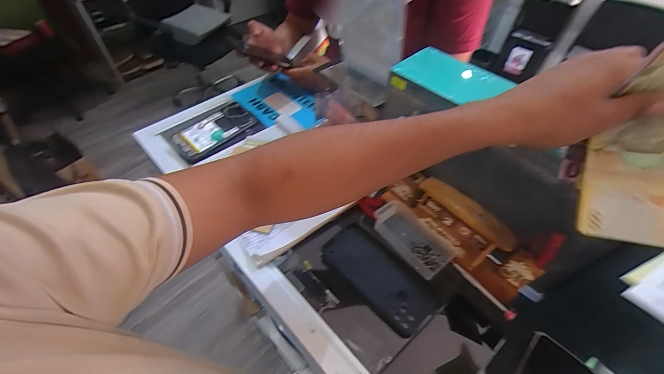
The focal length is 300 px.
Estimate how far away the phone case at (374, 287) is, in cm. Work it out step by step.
Opposite edges: (335, 234), (424, 319)
Actual size ~ 17.7 cm
Size in pixels = sqrt((424 - 335)**2 + (319 - 234)**2) = 123 px
Distance = focal length * actual size / size in pixels = 300 * 17.7 / 123 = 43.2 cm
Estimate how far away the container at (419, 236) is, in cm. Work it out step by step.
Opposite edges: (379, 208), (443, 268)
Actual size ~ 13.3 cm
Size in pixels = sqrt((443 - 379)**2 + (268 - 208)**2) = 88 px
Distance = focal length * actual size / size in pixels = 300 * 13.3 / 88 = 45.3 cm
